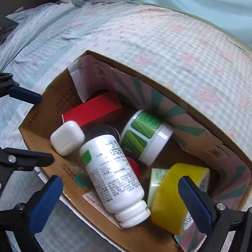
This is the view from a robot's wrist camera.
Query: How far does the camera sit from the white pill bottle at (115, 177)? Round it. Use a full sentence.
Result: Along the camera's viewing axis, the white pill bottle at (115, 177) is 13 cm out.
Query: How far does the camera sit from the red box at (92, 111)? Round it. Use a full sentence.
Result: Along the camera's viewing axis, the red box at (92, 111) is 22 cm out.
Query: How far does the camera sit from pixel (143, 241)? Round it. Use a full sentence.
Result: Along the camera's viewing axis, pixel (143, 241) is 12 cm out.
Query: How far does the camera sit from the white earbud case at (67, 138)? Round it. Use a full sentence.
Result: Along the camera's viewing axis, the white earbud case at (67, 138) is 20 cm out.
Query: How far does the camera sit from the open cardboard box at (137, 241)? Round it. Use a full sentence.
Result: Along the camera's viewing axis, the open cardboard box at (137, 241) is 11 cm out.
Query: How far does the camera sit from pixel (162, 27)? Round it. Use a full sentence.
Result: Along the camera's viewing axis, pixel (162, 27) is 34 cm out.
